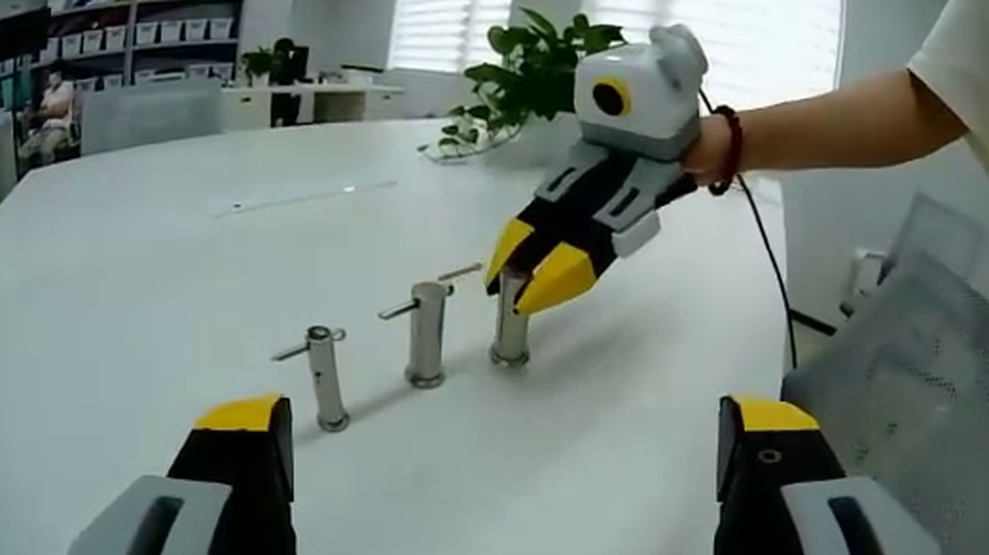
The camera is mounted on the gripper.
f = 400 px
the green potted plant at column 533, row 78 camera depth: 32.0 inches
